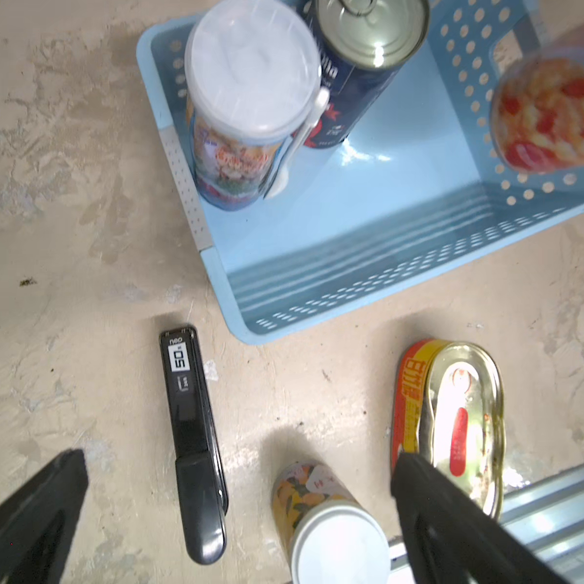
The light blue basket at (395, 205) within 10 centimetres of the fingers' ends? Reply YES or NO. NO
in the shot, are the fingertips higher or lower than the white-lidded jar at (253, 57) Lower
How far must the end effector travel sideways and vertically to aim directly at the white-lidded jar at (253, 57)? 0.4 centimetres right, 10.7 centimetres up
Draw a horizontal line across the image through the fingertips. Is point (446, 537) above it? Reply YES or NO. NO
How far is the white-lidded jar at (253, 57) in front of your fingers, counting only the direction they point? Roughly 11.8 centimetres
